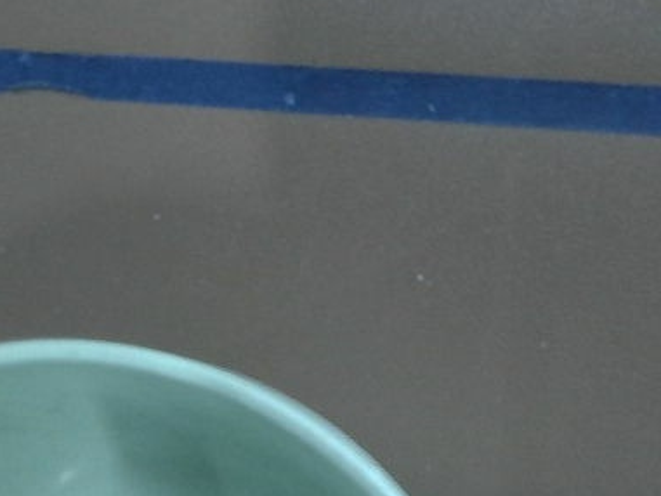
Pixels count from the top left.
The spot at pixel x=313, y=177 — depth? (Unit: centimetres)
I'd say 17.2 centimetres.

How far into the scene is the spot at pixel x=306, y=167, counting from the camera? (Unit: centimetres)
About 17.2 centimetres from the camera.

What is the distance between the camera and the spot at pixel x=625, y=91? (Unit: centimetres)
Somewhere near 16.1 centimetres.

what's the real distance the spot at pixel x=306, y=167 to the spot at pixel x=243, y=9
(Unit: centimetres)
Straight line: 3.6 centimetres.

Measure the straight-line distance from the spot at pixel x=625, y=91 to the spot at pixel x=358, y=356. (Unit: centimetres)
About 7.7 centimetres apart.

